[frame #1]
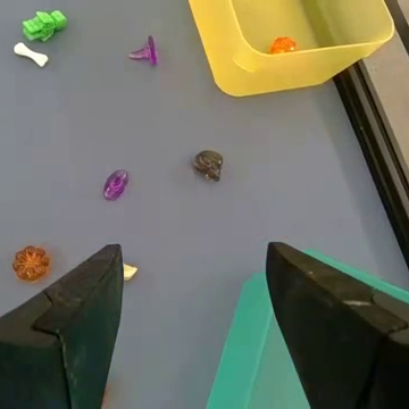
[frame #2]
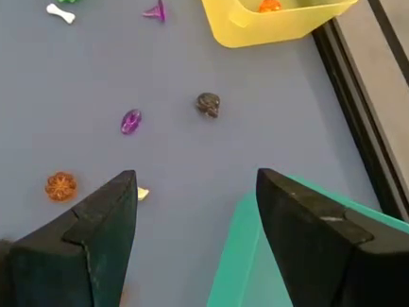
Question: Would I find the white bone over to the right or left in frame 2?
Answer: left

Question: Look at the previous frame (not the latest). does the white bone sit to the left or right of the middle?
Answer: left

